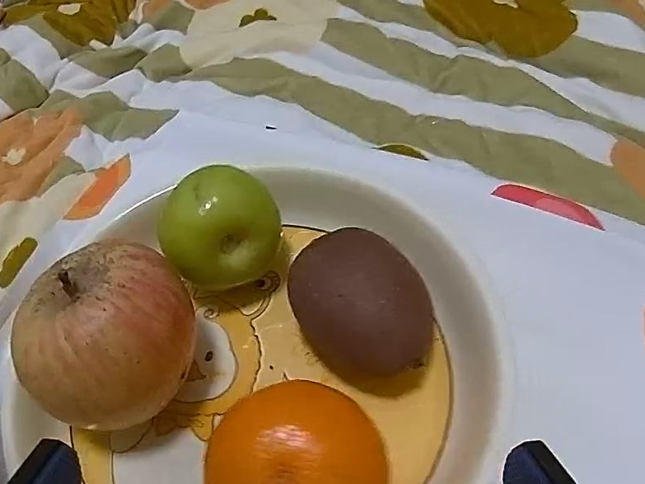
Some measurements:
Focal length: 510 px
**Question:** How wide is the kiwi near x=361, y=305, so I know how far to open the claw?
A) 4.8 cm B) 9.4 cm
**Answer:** A)

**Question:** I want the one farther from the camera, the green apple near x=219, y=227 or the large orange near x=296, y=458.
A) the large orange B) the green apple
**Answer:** B)

